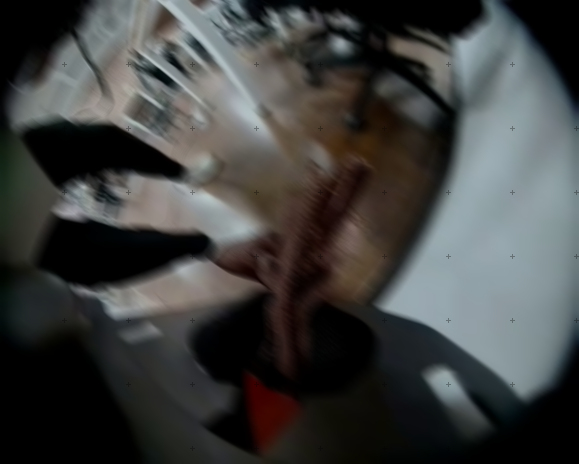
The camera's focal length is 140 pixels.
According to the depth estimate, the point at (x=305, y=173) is 46.9cm from the camera.
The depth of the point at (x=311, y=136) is 48.8cm.
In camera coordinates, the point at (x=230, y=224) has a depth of 50.3cm.
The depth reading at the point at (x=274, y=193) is 48.2cm.
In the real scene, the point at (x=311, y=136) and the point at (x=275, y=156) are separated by 17.0cm, point to point.
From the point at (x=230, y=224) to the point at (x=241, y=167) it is 25.3cm.
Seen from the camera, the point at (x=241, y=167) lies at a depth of 53.5cm.
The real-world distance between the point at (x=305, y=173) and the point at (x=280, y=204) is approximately 14.5cm.
